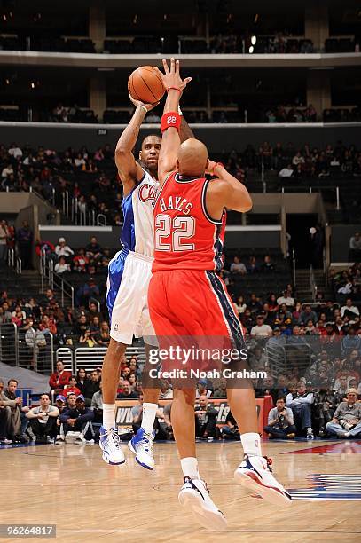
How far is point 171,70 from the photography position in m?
8.23

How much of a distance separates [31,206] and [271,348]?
50.3 feet

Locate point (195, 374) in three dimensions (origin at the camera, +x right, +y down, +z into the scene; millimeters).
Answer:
(115, 785, 7281)

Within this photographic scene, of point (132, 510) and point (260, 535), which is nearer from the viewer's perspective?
point (260, 535)

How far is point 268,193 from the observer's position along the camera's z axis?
36.6 m

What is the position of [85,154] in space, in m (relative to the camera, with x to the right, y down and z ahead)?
(-3.85, -4.74, 38.91)

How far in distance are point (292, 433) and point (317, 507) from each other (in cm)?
1054

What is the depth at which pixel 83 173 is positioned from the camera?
123 ft

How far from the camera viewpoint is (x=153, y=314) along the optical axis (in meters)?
7.36

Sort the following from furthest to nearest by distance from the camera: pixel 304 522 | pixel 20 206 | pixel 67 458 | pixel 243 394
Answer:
pixel 20 206
pixel 67 458
pixel 304 522
pixel 243 394

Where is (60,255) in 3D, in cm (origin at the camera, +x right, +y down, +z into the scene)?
(-374, -48, 2989)

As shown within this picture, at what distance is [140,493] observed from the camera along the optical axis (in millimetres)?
10539

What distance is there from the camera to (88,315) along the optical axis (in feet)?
85.3

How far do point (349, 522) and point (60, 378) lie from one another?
13.3 m

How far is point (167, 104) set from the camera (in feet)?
26.2

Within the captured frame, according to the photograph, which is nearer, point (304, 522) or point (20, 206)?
point (304, 522)

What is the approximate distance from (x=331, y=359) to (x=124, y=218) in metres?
11.5

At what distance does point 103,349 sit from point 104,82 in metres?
22.3

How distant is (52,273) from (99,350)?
6.82 metres

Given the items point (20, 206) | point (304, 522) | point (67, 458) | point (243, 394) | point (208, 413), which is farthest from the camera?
point (20, 206)

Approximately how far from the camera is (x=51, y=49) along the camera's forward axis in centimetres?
4038

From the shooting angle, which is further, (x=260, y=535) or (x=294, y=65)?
(x=294, y=65)

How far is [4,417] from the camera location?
19297mm
